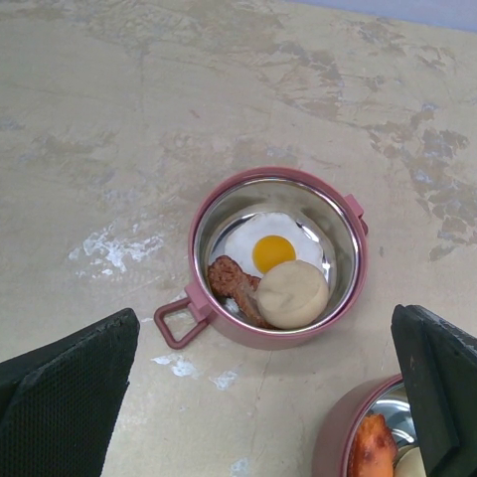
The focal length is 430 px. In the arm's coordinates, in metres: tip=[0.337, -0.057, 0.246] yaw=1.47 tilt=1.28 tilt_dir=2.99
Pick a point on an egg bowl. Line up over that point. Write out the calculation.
Egg bowl: pixel (266, 189)
Spot straight below the gripper: (233, 385)
Error right in the picture ≈ 0.015 m
Error up in the picture ≈ 0.159 m
Picture right, in the arm's axes = (cos(yaw), sin(yaw)) = (cos(1.47), sin(1.47)) = (0.101, 0.995)
Picture up, in the arm's axes = (-sin(yaw), cos(yaw)) = (-0.995, 0.101)
Move = error right * picture right + error up * picture up = 0.015 * (0.101, 0.995) + 0.159 * (-0.995, 0.101) = (-0.157, 0.031) m
New position = tip + move = (0.337, -0.057) + (-0.157, 0.031) = (0.180, -0.026) m
Length of the move = sqrt((-0.157)^2 + 0.031^2) = 0.160 m
Lined up already (within 0.02 m)? 0.160 >= 0.02, so no
